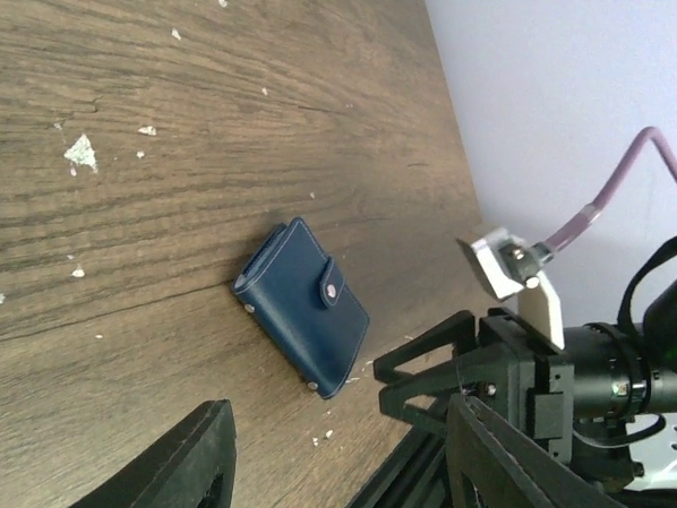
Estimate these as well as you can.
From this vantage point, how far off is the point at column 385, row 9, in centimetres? Roughly 56.8 centimetres.
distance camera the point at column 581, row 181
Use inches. Roughly 26.8 inches.
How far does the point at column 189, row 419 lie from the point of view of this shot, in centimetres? Roughly 8.0 centimetres.
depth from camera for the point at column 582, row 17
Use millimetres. Roughly 649 millimetres.
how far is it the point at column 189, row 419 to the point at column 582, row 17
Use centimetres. Roughly 78.3 centimetres.
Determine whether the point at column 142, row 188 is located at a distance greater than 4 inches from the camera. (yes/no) Yes.
